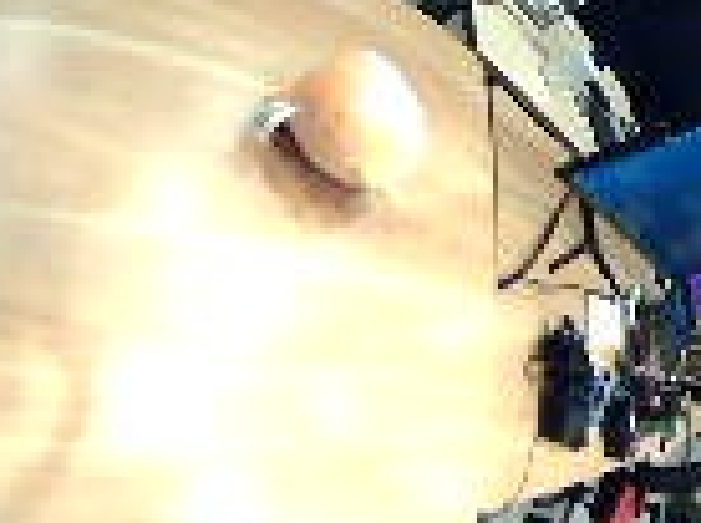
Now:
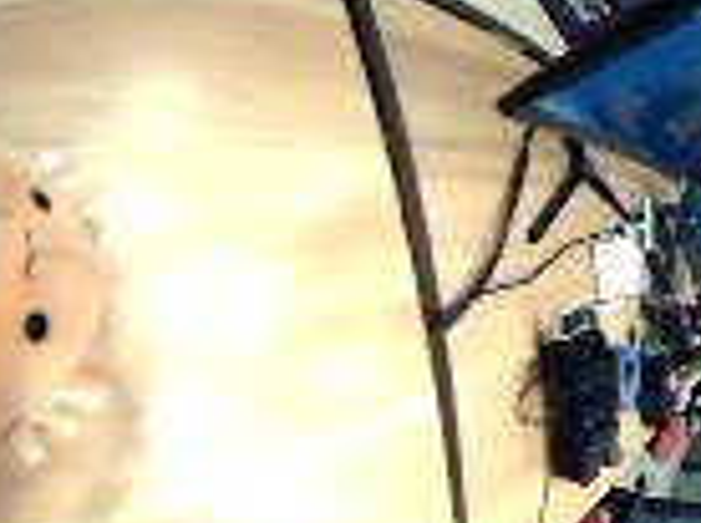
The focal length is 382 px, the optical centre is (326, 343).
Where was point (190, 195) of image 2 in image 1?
[415, 153]
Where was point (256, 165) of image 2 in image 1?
[441, 155]
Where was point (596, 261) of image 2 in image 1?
[589, 308]
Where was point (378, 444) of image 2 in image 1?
[465, 314]
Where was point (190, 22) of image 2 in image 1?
[422, 74]
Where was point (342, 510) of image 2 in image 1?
[444, 339]
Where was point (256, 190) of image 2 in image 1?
[439, 166]
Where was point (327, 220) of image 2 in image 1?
[463, 194]
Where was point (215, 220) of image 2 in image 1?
[423, 169]
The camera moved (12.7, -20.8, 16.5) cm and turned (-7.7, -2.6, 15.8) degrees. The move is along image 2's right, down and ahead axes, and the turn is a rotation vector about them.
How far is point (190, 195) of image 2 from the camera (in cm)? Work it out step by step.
In image 1: (415, 153)
Lens distortion: too large to triangulate
Depth: about 20.2 cm
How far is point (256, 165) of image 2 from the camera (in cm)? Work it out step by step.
In image 1: (441, 155)
Lens distortion: too large to triangulate
Depth: about 22.1 cm
